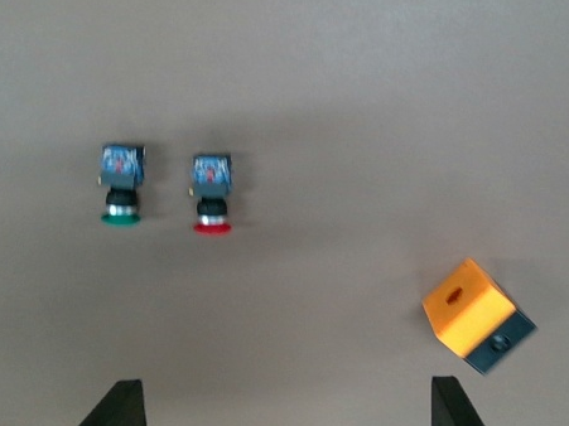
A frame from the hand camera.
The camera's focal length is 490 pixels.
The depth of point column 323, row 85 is 46.8 cm.
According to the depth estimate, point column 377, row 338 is 54.3 cm from the camera.
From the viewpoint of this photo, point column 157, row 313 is 55.1 cm away.
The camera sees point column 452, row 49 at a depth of 45.0 cm.
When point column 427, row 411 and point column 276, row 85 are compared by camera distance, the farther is point column 427, row 411.
